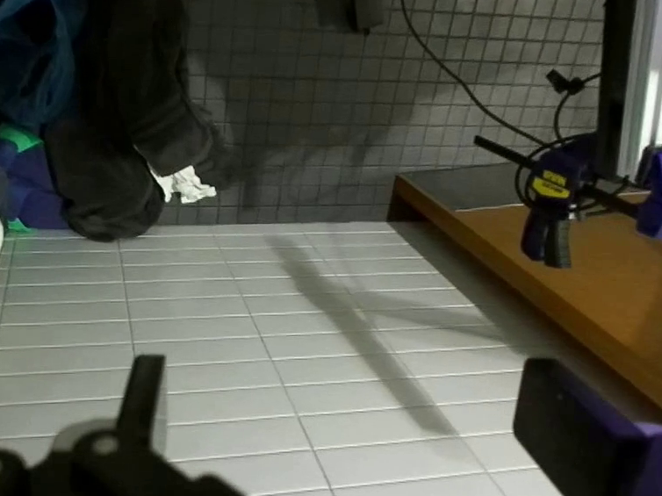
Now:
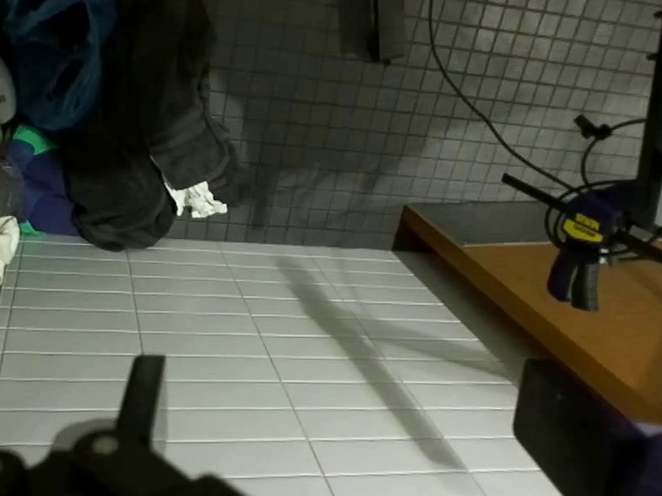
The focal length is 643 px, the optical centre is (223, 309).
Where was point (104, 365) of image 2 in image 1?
[95, 355]
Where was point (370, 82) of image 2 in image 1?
[351, 52]
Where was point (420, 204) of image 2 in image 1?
[411, 173]
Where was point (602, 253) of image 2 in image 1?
[571, 208]
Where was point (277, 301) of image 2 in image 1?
[269, 280]
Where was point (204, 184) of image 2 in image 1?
[189, 169]
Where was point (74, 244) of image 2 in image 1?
[65, 238]
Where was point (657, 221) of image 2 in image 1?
[619, 172]
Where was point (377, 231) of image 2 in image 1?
[371, 203]
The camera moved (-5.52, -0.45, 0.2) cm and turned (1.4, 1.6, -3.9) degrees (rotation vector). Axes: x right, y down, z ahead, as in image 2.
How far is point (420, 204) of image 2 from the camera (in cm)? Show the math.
Same point in image 1: (411, 173)
Lens distortion: small
Without the rotation = (411, 173) rotated by (-1.4, -1.6, 3.9) degrees = (399, 203)
Parallax in x = 399 - 420 = -21 px
Pixels from centre = 399 - 223 = 176 px
Depth = (focal length · move right - pixels from centre · move ahead) / parallax = (643 · (-5.52) - 176 · 0.2) / (-21) = (-3549.36 - 35.2) / (-21) = -3584.56 / (-21) = 170.7 cm
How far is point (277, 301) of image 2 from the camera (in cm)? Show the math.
Same point in image 1: (269, 280)
Lens distortion: small
Without the rotation = (269, 280) rotated by (-1.4, -1.6, 3.9) degrees = (252, 298)
Parallax in x = 252 - 277 = -25 px
Pixels from centre = 252 - 223 = 29 px
Depth = (focal length · move right - pixels from centre · move ahead) / parallax = (643 · (-5.52) - 29 · 0.2) / (-25) = (-3549.36 - 5.8) / (-25) = -3555.16 / (-25) = 142.2 cm
